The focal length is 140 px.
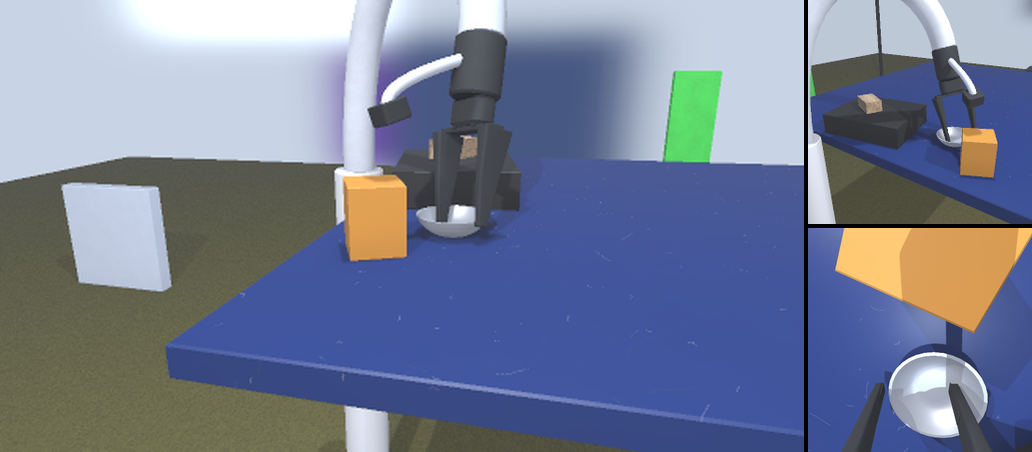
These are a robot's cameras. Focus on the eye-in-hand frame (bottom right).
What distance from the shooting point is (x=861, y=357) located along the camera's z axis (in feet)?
0.512

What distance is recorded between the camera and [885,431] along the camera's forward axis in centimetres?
17.8

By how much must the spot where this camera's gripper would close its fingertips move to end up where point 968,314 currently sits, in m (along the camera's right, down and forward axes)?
(0.023, -0.058, -0.084)

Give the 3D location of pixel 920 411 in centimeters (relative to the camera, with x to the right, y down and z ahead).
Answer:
(0.1, 7.9, 15.1)

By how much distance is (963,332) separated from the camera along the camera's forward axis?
0.441ft

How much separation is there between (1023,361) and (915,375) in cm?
10.4

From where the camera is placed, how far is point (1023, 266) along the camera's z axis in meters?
0.116

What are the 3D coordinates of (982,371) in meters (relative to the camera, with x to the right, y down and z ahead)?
(0.062, 0.031, 0.141)

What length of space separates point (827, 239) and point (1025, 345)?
0.214 meters

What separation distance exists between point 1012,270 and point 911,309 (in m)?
0.090

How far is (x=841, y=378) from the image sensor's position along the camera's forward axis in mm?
167

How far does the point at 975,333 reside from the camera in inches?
5.24

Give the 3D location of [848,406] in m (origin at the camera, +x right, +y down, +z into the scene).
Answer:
(-0.096, 0.089, 0.177)

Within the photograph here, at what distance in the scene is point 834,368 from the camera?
0.165 meters

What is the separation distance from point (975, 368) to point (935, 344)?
4.7cm

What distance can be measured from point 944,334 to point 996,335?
0.047 metres

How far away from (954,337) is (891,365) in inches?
2.98

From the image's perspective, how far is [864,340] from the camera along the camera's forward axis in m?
0.151

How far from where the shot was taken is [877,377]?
0.160 metres
